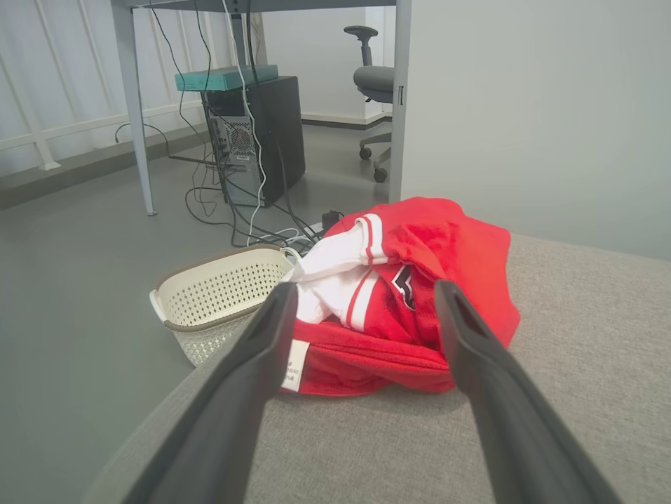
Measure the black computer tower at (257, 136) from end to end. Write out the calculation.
True span ≈ 39.4 cm
Endpoints: (249, 84), (269, 205)
Span in pixels = √((269 - 249)² + (205 - 84)²) = 123 px
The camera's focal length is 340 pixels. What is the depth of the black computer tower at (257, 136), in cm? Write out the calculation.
Depth = focal length × true span / span in pixels = 340 × 39.4 / 123 = 108.9 cm
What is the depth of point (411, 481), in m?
0.186
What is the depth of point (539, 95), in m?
0.567
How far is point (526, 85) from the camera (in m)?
0.567
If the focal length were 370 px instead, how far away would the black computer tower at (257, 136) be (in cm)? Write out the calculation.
Depth = focal length × true span / span in pixels = 370 × 39.4 / 123 = 118.5 cm
